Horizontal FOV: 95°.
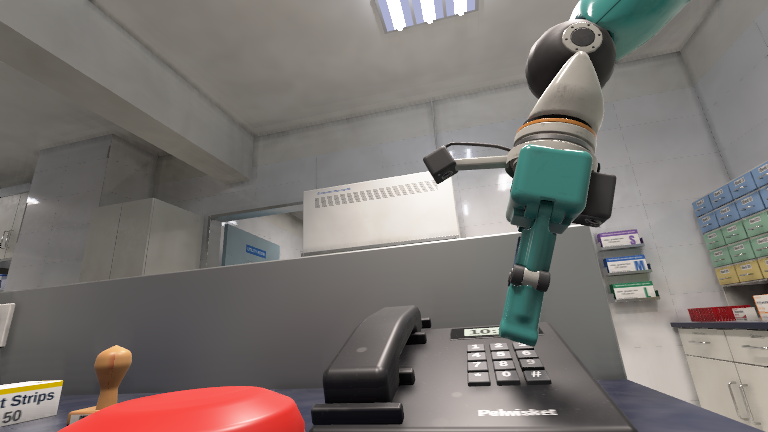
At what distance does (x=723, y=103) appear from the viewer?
2.462 m

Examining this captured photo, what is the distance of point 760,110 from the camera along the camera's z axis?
217.7 centimetres

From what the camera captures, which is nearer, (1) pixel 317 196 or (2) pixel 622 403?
(2) pixel 622 403

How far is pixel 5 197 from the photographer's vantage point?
3.826 m

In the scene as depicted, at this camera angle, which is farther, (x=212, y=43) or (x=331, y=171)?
(x=331, y=171)

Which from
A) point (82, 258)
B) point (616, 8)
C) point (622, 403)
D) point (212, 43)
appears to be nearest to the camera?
point (616, 8)

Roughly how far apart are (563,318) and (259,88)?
304.0cm

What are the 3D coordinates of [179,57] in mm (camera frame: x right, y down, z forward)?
(-1491, -1155, 2576)

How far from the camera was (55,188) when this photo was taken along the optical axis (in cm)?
342.3

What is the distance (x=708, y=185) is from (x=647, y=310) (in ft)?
3.324

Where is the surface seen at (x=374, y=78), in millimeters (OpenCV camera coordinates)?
(-79, -1137, 2922)

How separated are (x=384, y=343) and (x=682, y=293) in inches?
115.86

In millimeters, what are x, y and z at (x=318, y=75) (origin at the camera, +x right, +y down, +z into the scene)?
(-528, -1132, 2847)

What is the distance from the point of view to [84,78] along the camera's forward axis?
80.98 inches

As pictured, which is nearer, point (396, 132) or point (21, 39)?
point (21, 39)

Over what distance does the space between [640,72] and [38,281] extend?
17.845 feet

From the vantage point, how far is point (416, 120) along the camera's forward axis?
3249 mm

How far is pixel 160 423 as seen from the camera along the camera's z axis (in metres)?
0.076

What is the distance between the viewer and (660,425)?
24.9 cm

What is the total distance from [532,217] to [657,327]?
280.1 centimetres

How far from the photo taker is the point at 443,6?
2.289 m

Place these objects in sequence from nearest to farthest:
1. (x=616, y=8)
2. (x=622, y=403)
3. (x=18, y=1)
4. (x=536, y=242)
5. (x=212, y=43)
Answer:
(x=536, y=242), (x=616, y=8), (x=622, y=403), (x=18, y=1), (x=212, y=43)

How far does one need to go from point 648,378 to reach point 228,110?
3.830 m
